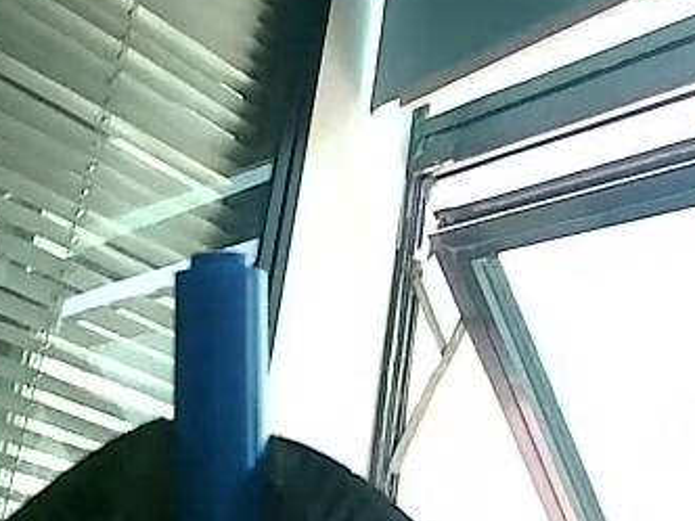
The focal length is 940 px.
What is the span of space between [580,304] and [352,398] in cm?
24.7

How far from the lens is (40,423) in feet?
2.25

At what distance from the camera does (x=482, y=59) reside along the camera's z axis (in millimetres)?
887

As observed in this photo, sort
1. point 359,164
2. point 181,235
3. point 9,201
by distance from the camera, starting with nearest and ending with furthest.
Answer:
point 9,201 < point 181,235 < point 359,164

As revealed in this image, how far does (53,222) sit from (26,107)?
0.305 ft

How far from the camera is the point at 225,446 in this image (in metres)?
0.12

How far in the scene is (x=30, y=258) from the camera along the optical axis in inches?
27.66

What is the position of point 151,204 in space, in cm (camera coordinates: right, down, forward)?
(-16.5, -4.8, 78.7)

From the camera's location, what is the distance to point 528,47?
859mm

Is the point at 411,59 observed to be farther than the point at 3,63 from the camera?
Yes

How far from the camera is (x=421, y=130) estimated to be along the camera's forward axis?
3.281 ft

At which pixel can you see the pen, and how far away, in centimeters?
(218, 394), 12.1 centimeters

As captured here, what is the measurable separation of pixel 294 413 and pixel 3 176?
306mm

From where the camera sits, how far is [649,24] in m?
0.86

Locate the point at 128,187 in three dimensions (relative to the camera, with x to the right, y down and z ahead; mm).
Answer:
(-182, -61, 775)

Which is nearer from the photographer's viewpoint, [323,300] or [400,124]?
[323,300]

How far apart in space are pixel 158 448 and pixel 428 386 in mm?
824

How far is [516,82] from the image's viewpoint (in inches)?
36.63
